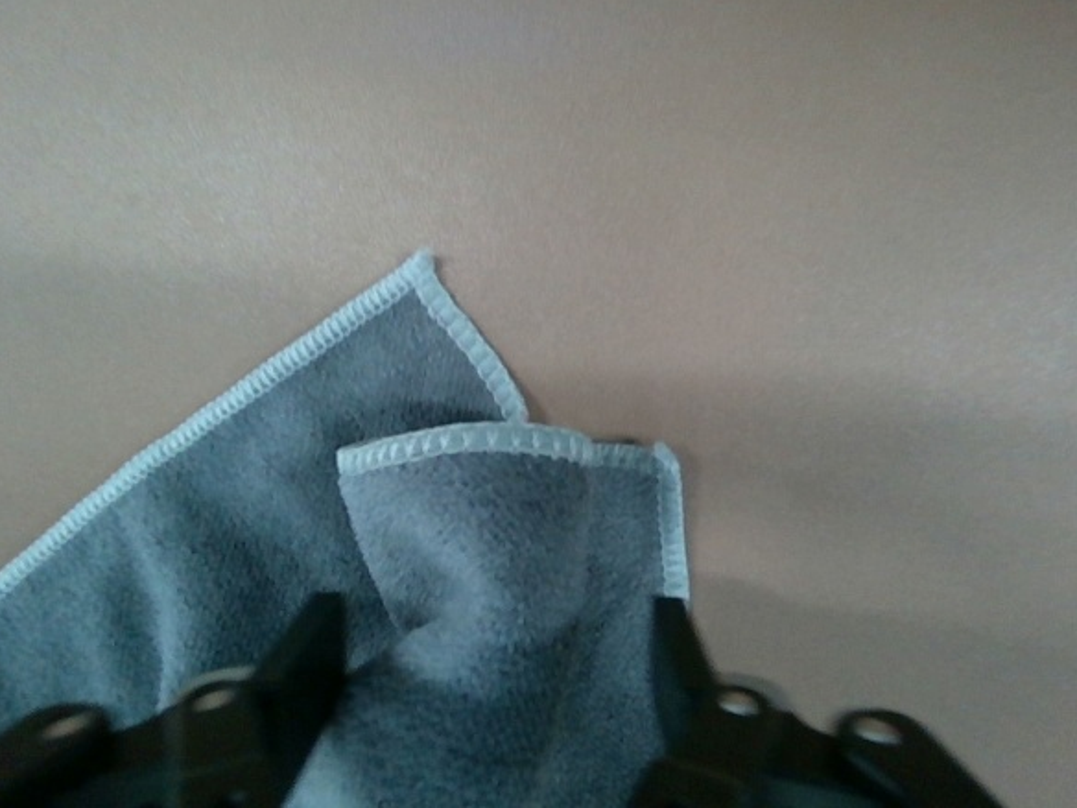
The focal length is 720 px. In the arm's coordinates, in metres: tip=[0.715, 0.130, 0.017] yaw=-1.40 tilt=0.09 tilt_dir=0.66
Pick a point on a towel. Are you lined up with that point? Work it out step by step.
Towel: at (491, 569)
Spot straight below the gripper: (503, 627)
Offset right in the image ≈ 0.001 m
Offset up in the image ≈ 0.024 m
Image right, in the arm's axes = (cos(yaw), sin(yaw)) = (cos(-1.40), sin(-1.40)) = (0.170, -0.985)
Image up, in the arm's axes = (-sin(yaw), cos(yaw)) = (0.985, 0.170)
Move = offset right · image right + offset up · image up = 0.001 · (0.170, -0.985) + 0.024 · (0.985, 0.170) = (0.024, 0.003) m
New position = tip + move = (0.715, 0.130) + (0.024, 0.003) = (0.739, 0.133) m
Distance to move = √(0.024² + 0.003²) = 0.024 m
Lined up (within 0.02 m)? 0.024 ≥ 0.02, so no
